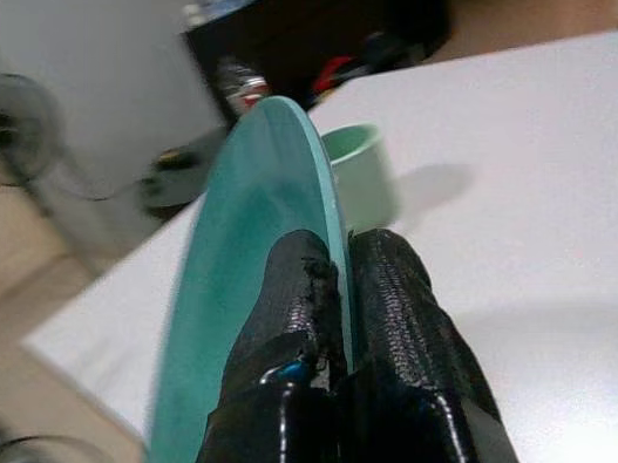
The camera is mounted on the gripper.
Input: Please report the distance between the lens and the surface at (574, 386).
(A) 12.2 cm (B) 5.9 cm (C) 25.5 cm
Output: (C) 25.5 cm
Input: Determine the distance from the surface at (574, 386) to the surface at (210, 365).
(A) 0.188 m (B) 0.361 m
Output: (A) 0.188 m
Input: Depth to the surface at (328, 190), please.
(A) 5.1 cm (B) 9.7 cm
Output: (B) 9.7 cm
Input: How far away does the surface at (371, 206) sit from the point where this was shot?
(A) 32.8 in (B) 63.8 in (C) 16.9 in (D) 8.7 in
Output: (C) 16.9 in
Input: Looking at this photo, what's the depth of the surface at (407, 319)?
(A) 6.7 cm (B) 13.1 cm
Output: (A) 6.7 cm
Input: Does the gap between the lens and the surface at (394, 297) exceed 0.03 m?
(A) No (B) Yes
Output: (B) Yes
